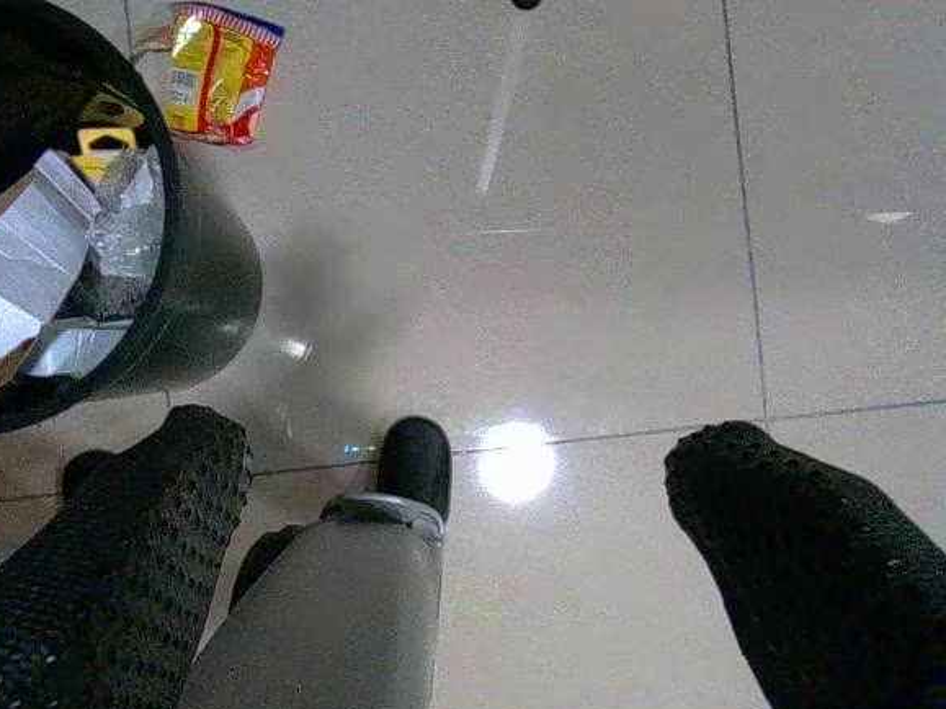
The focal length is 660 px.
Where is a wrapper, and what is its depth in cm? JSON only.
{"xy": [221, 71], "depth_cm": 59.3}
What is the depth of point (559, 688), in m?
0.63
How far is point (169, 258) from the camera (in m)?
0.39
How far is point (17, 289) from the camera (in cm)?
40.5
